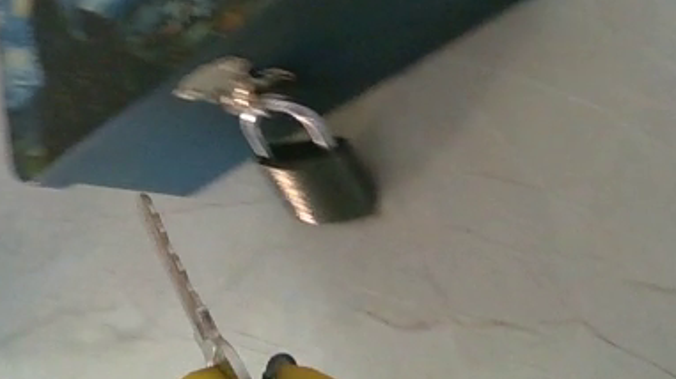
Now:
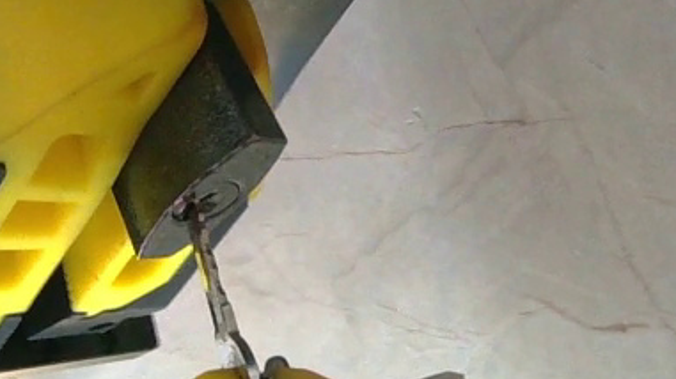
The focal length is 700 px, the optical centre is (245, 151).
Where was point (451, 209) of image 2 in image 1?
[298, 246]
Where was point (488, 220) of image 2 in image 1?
[327, 252]
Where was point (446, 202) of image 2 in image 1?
[294, 241]
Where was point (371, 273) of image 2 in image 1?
[231, 306]
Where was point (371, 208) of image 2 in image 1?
[232, 250]
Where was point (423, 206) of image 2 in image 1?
[275, 245]
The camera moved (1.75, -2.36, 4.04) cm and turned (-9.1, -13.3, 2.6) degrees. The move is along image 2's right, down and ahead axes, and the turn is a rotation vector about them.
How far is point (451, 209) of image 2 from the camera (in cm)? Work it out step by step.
Match in image 1: (298, 246)
Lens distortion: small
Corrected for the turn = (298, 246) rotated by (9.1, 13.3, -2.6) degrees = (468, 129)
Shift in y = 129 - 209 = -80 px
Pixels from centre = 129 - 151 = -22 px
Depth = (focal length × move down - pixels from centre × move ahead) / shift = (700 × (-2.36) - (-22) × 4.04) / (-80) = (-1652 - (-88.88)) / (-80) = -1563.12 / (-80) = 19.5 cm
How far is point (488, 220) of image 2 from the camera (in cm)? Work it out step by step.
Match in image 1: (327, 252)
Lens distortion: small
Corrected for the turn = (327, 252) rotated by (9.1, 13.3, -2.6) degrees = (500, 134)
Shift in y = 134 - 220 = -86 px
Pixels from centre = 134 - 151 = -17 px
Depth = (focal length × move down - pixels from centre × move ahead) / shift = (700 × (-2.36) - (-17) × 4.04) / (-86) = (-1652 - (-68.68)) / (-86) = -1583.32 / (-86) = 18.4 cm
